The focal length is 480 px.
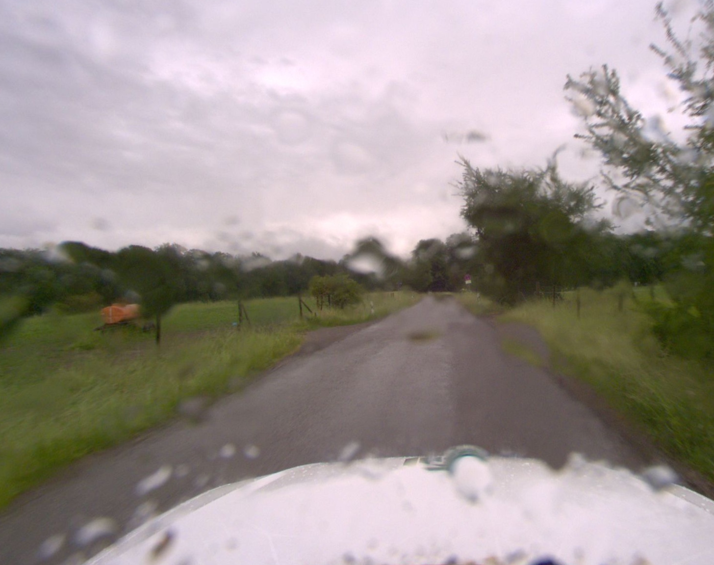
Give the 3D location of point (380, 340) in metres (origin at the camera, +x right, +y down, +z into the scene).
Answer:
(0.72, 1.55, 12.89)

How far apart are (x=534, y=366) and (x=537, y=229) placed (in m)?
15.2

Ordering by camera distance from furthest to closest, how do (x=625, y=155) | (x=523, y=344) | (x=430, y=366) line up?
(x=523, y=344) → (x=430, y=366) → (x=625, y=155)

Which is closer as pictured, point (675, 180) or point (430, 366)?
point (675, 180)

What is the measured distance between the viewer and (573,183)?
75.3 feet

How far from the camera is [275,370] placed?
9.27 meters

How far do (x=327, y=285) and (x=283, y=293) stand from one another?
37622mm

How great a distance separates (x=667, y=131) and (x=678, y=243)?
1707 mm

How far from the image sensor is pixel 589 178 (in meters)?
22.6

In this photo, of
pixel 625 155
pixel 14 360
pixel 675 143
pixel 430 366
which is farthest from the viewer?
pixel 14 360

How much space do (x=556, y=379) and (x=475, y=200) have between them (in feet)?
55.5

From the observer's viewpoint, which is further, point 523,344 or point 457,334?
point 457,334

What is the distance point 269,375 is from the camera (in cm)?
905

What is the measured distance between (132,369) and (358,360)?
4.11 metres

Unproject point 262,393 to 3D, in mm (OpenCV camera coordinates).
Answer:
(-1309, 1605, 7303)

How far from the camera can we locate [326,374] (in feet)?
27.7

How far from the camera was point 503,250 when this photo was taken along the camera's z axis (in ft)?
82.1

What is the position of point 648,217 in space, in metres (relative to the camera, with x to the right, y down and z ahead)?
(3.11, -0.68, 4.62)

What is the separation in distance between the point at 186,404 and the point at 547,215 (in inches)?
715

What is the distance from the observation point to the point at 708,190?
4.46m

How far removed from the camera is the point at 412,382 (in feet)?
23.0

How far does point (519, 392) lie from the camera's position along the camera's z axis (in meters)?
6.09

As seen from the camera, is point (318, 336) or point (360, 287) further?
point (360, 287)
